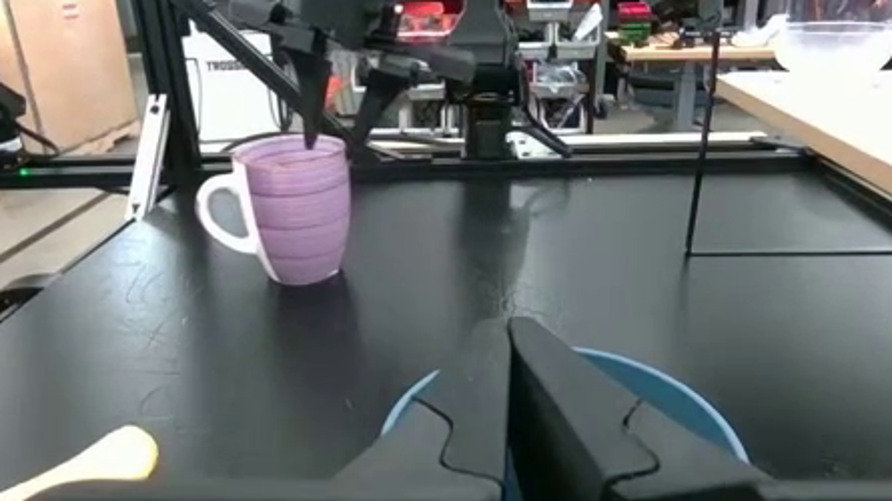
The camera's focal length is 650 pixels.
Operator: After a vertical cut through the gripper's center, which piece, right or left, should I keep to hold on to the light purple mug?
Robot: Left.
Operator: With x growing to the right, is centre_x minus the light purple mug's x less than zero?
Robot: No.
